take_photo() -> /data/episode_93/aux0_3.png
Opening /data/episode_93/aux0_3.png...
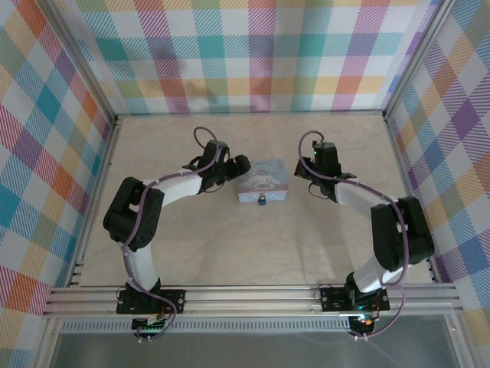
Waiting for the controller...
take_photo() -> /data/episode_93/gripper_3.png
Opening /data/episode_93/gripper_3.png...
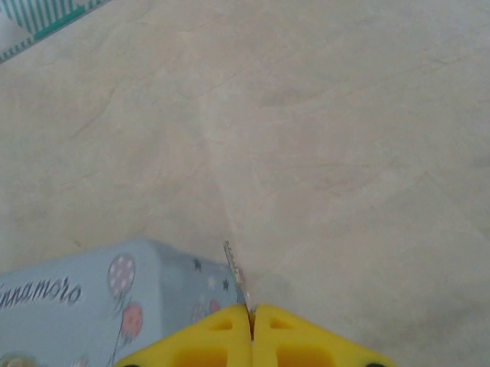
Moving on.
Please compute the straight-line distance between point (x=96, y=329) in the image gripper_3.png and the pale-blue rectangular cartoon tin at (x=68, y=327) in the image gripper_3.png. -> About 1.8 cm.
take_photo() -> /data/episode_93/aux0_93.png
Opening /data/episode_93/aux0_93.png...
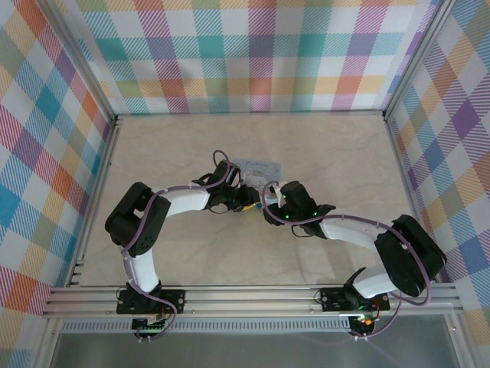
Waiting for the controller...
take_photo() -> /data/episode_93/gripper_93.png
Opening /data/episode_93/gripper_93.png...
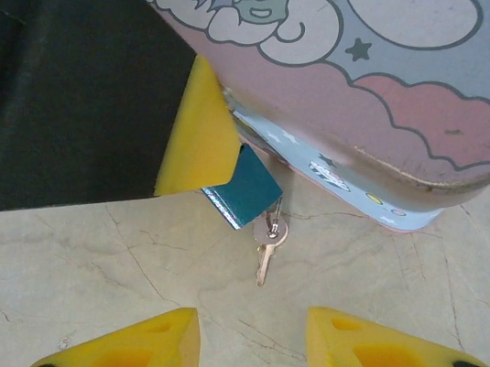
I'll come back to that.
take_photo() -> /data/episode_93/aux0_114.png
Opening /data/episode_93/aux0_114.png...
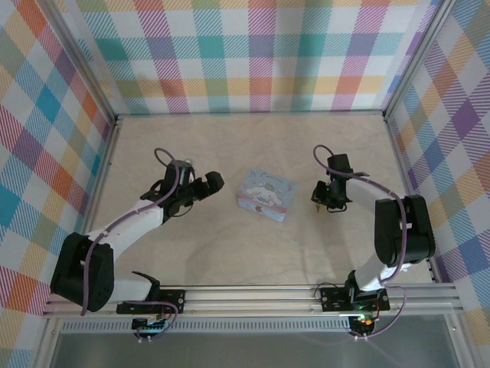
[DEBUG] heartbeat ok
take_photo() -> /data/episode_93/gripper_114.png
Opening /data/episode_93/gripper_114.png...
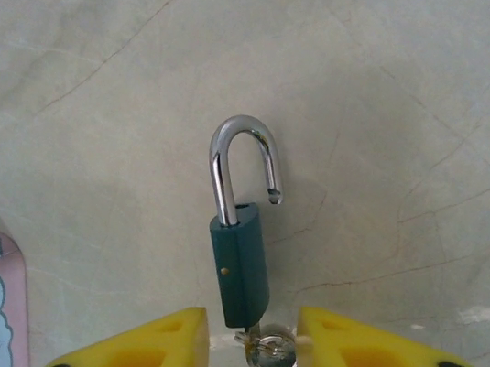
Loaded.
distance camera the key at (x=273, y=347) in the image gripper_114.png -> About 10.6 cm from the camera.
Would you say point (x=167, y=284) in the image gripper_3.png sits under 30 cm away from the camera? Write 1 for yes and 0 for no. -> 1
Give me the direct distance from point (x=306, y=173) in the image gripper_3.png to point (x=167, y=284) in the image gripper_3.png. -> Around 10.5 cm.
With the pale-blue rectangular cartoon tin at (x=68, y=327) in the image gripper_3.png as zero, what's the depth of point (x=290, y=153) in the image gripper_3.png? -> Point (x=290, y=153) in the image gripper_3.png is farther by 6.5 cm.
